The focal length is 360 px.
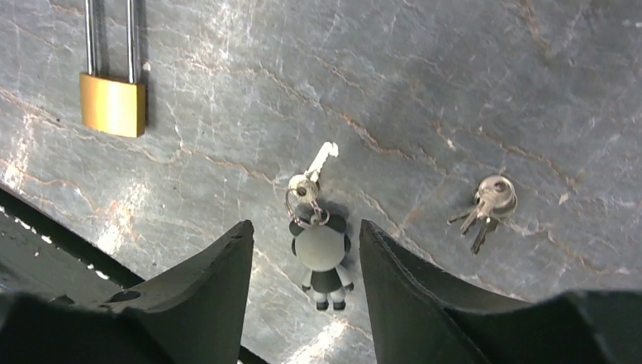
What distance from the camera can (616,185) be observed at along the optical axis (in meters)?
0.16

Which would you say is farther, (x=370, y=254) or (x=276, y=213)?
(x=276, y=213)

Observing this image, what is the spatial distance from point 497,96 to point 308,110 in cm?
8.3

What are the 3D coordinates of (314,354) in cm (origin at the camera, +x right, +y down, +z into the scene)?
(-0.5, 11.4, 23.5)

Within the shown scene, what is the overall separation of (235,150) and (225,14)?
0.06m

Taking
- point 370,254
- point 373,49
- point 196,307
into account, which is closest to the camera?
point 196,307

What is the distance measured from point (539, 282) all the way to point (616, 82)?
103 mm

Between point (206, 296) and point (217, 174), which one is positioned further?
point (217, 174)

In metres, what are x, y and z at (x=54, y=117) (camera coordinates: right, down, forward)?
(-0.144, -0.035, 0.187)

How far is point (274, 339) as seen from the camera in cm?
23.4

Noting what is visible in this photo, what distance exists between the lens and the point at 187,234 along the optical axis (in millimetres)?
207

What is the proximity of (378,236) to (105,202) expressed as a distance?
169 mm

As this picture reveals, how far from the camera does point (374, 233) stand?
123 mm

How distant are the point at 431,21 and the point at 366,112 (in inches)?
1.77

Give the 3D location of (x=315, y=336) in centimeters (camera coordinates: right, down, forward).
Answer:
(-0.4, 9.9, 22.8)

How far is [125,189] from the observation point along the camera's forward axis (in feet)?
0.66

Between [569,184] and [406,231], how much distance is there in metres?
0.08

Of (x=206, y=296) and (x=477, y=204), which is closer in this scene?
(x=206, y=296)

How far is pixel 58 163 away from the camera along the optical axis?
0.20 meters

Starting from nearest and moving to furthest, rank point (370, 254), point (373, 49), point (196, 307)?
point (196, 307) < point (370, 254) < point (373, 49)

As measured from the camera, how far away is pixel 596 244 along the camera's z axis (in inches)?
6.98

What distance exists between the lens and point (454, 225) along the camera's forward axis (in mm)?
183

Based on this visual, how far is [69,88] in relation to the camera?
179 millimetres
